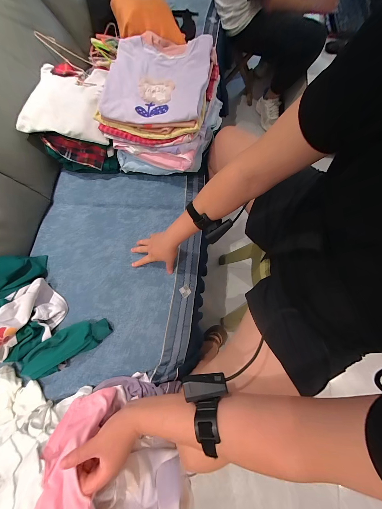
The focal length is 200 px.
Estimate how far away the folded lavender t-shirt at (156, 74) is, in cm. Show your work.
Edge pixels: (105, 79), (209, 79)
Real span ≈ 29.5 cm
Apparent span = 209 - 105 = 104 px
Depth = focal length × real span / apparent span = 200 × 29.5 / 104 = 56.7 cm
